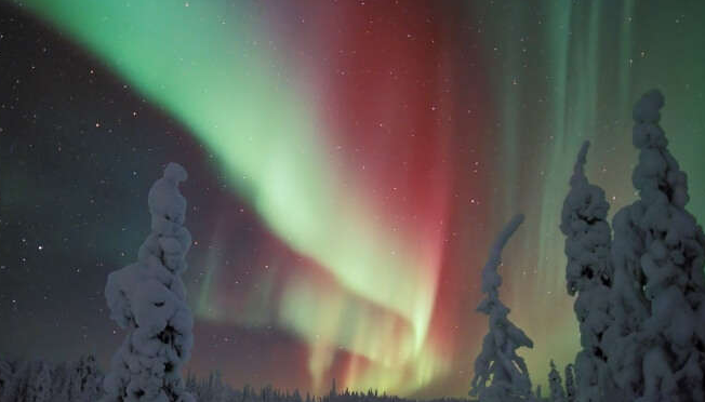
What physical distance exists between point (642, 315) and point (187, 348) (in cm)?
1041

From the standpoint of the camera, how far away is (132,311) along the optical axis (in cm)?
1303

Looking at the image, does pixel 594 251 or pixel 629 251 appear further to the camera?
pixel 594 251

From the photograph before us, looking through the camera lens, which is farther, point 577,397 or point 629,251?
point 577,397

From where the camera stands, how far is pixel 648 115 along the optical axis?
10.2 m

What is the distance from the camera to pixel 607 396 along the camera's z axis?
1119 centimetres

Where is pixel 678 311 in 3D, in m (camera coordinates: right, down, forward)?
(5.37, 1.83, 8.92)

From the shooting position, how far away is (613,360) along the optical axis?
9788 mm

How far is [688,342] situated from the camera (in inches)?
343

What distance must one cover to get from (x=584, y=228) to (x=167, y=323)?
41.3 ft

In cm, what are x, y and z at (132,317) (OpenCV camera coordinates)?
(-543, 287, 1315)

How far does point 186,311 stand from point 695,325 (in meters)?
10.8

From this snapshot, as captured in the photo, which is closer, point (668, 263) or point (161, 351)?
point (668, 263)

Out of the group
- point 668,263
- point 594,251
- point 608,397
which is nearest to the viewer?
point 668,263

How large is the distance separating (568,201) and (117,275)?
1341 centimetres

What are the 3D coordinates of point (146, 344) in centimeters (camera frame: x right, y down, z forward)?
(-494, 343, 1276)

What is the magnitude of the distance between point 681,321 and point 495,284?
1061 cm

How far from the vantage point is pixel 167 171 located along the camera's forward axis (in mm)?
14778

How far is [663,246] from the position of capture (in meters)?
9.27

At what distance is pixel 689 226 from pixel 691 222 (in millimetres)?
144

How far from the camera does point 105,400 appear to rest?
12674 millimetres

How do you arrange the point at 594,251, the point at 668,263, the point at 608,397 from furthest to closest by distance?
the point at 594,251 → the point at 608,397 → the point at 668,263

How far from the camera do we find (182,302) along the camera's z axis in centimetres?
1343
